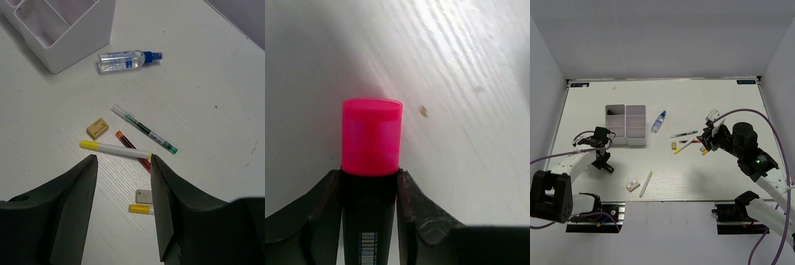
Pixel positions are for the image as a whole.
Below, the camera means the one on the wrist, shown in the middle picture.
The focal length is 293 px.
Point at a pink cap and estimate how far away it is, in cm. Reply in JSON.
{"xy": [371, 136], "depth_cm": 12.5}
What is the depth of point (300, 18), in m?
0.130
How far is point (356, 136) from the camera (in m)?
0.126
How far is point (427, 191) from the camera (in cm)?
17.2
